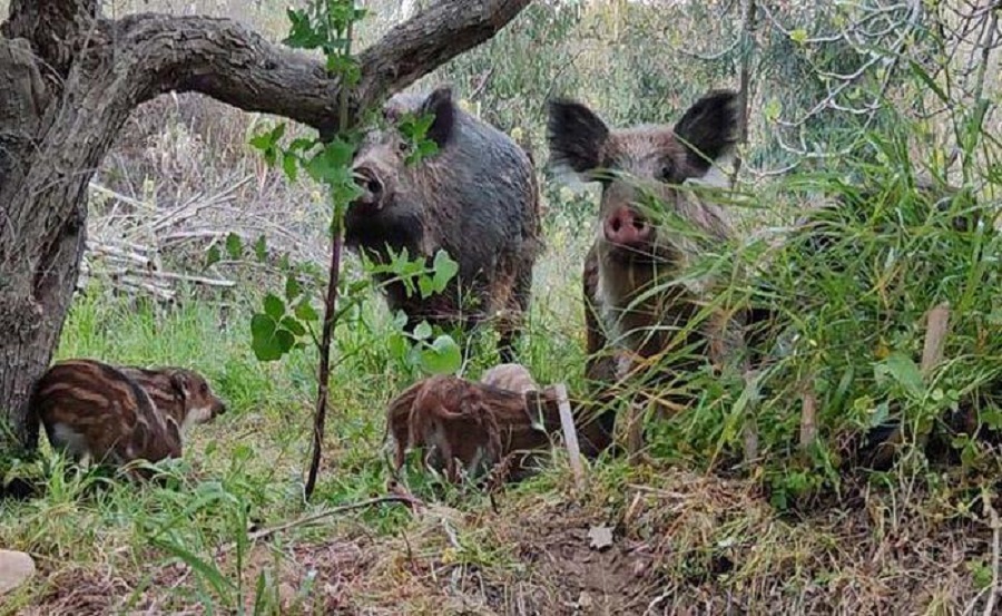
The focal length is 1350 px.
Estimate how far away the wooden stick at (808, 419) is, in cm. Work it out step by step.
Edges: (809, 381), (807, 448)
Actual size ≈ 16.8 cm
Size in the image = √((809 - 807)² + (448 - 381)²) = 67 px
Depth = focal length × actual size / size in the image = 1350 × 16.8 / 67 = 338.5 cm
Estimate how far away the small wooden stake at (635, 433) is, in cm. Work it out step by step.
Edges: (634, 403), (635, 464)
Actual size ≈ 17.6 cm
Size in the image = √((635 - 634)² + (464 - 403)²) = 61 px
Depth = focal length × actual size / size in the image = 1350 × 17.6 / 61 = 389.5 cm
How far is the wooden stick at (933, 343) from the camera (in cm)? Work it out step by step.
Edges: (940, 303), (929, 375)
Actual size ≈ 18.2 cm
Size in the image = √((940 - 929)² + (375 - 303)²) = 73 px
Depth = focal length × actual size / size in the image = 1350 × 18.2 / 73 = 336.6 cm
